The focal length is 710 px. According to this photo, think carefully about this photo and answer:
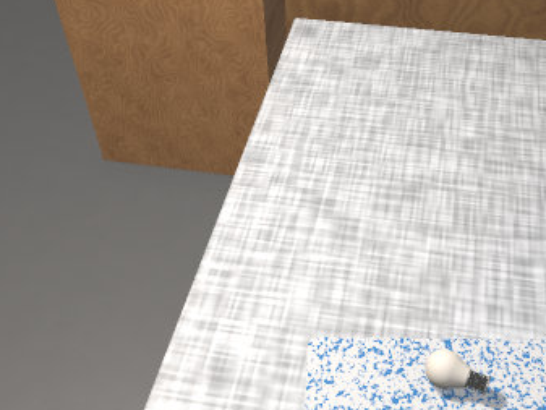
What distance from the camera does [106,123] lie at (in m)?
1.959

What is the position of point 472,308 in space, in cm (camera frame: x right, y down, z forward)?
(14.8, 7.7, 52.1)

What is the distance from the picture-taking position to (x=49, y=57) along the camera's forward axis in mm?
2448

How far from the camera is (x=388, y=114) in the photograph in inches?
27.03

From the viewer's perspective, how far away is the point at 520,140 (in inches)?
25.59

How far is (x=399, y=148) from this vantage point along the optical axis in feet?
2.136

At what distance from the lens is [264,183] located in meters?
0.627

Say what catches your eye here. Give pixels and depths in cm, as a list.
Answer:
- bulb (452,371): 45.7 cm

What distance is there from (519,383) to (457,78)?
0.353 meters

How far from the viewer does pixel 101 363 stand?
158.9 centimetres

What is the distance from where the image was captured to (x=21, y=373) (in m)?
1.585

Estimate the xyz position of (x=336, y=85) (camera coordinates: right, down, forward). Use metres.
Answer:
(0.064, -0.121, 0.723)
